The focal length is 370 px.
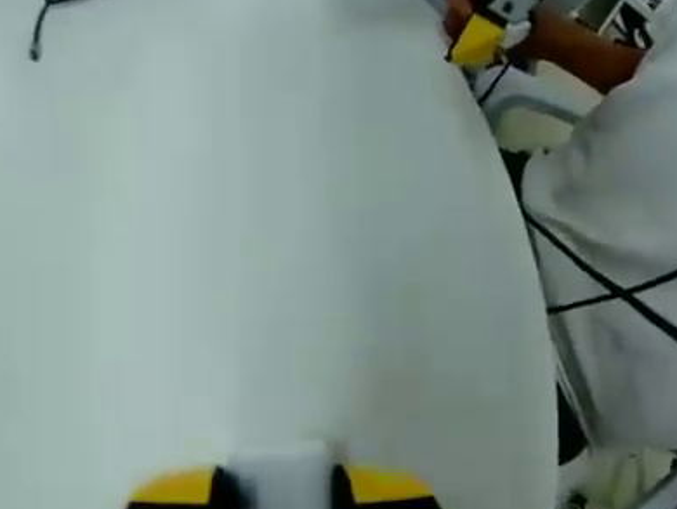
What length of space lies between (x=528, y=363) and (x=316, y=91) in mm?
197

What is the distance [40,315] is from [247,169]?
130 mm

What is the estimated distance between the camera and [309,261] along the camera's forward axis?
16.7 centimetres

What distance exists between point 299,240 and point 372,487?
4.50 inches

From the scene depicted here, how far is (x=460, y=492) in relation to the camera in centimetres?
13.7

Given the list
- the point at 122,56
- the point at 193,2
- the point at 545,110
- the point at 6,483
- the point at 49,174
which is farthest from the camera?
the point at 545,110

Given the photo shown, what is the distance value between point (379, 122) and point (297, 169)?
2.49 inches

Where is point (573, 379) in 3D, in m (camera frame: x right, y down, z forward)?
(0.226, 0.105, 0.275)

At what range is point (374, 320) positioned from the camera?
0.162 metres

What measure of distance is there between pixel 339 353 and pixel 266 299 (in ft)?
0.130

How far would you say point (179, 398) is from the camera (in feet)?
0.436

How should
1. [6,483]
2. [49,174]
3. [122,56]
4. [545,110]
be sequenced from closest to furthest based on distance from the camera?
[6,483]
[49,174]
[122,56]
[545,110]

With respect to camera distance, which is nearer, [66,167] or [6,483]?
[6,483]

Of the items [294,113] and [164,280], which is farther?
[294,113]

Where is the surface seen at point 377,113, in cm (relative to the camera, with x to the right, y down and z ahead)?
(2.6, -8.7, 21.4)

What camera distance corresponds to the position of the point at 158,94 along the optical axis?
196mm

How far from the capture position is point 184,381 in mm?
136

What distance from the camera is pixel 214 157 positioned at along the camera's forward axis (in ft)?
0.597

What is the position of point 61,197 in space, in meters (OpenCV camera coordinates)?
(-0.150, -0.037, 0.158)

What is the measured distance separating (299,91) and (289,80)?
0.48 inches

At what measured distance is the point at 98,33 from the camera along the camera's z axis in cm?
22.1

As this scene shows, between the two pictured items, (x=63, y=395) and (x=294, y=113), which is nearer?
(x=63, y=395)

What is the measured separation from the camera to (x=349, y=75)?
0.225 m
